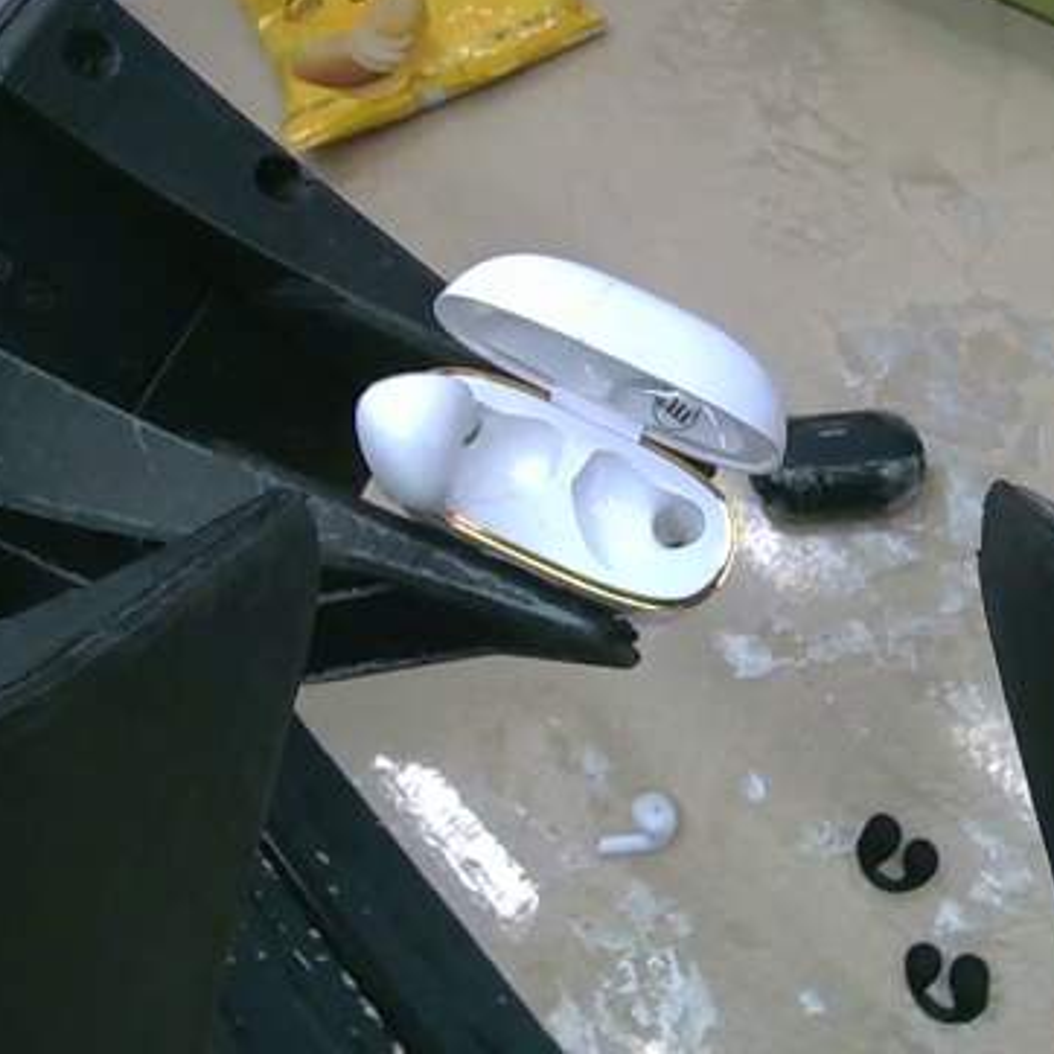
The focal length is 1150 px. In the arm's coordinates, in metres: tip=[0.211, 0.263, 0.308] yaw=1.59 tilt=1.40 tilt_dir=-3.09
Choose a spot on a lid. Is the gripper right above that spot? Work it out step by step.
Lid: pixel (604, 333)
Spot straight below the gripper: (666, 549)
Gap right in the image ≈ -0.004 m
Gap up in the image ≈ 0.022 m
Image right, in the arm's axes = (cos(yaw), sin(yaw)) = (cos(1.59), sin(1.59)) = (-0.019, 1.000)
Image up, in the arm's axes = (-sin(yaw), cos(yaw)) = (-1.000, -0.019)
Move = gap right × image right + gap up × image up = -0.004 × (-0.019, 1.000) + 0.022 × (-1.000, -0.019) = (-0.022, -0.004) m
Goal = tip + move = (0.211, 0.263) + (-0.022, -0.004) = (0.189, 0.259) m
Length of the move = √((-0.022)² + (-0.004)²) = 0.022 m
Lined up (within 0.02 m)? 0.022 ≥ 0.02, so no
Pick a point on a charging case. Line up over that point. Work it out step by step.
Charging case: pixel (575, 502)
Spot straight below the gripper: (666, 549)
Gap right in the image ≈ -0.012 m
Gap up in the image ≈ 0.005 m
Image right, in the arm's axes = (cos(yaw), sin(yaw)) = (cos(1.59), sin(1.59)) = (-0.019, 1.000)
Image up, in the arm's axes = (-sin(yaw), cos(yaw)) = (-1.000, -0.019)
Move = gap right × image right + gap up × image up = -0.012 × (-0.019, 1.000) + 0.005 × (-1.000, -0.019) = (-0.005, -0.012) m
Goal = tip + move = (0.211, 0.263) + (-0.005, -0.012) = (0.206, 0.251) m
Length of the move = √((-0.005)² + (-0.012)²) = 0.013 m
Lined up before the move (within 0.02 m)? 0.013 < 0.02, so yes
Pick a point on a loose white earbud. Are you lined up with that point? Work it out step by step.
Loose white earbud: pixel (647, 834)
Spot straight below the gripper: (666, 549)
Gap right in the image ≈ -0.062 m
Gap up in the image ≈ -0.001 m
Image right, in the arm's axes = (cos(yaw), sin(yaw)) = (cos(1.59), sin(1.59)) = (-0.019, 1.000)
Image up, in the arm's axes = (-sin(yaw), cos(yaw)) = (-1.000, -0.019)
Move = gap right × image right + gap up × image up = -0.062 × (-0.019, 1.000) + (-0.001) × (-1.000, -0.019) = (0.002, -0.062) m
Goal = tip + move = (0.211, 0.263) + (0.002, -0.062) = (0.213, 0.201) m
Length of the move = √(0.002² + (-0.062)²) = 0.062 m
Lined up (within 0.02 m)? 0.062 ≥ 0.02, so no
